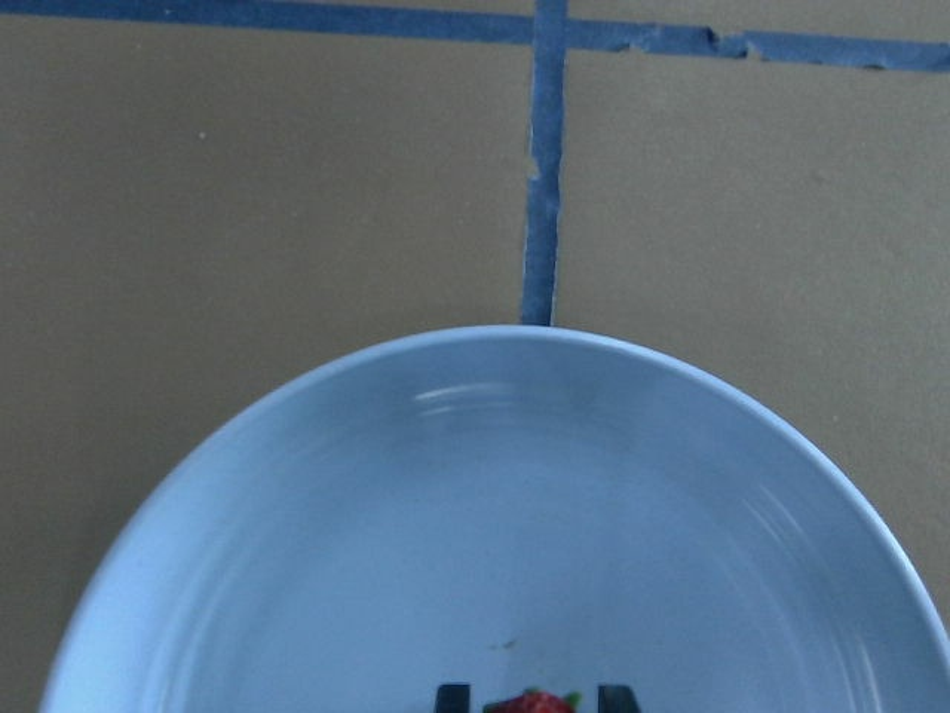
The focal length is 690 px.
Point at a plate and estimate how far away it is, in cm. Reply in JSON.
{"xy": [505, 489], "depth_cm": 17.5}
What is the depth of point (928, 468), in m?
0.18
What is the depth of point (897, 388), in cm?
18.6
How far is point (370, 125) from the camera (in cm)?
19.6
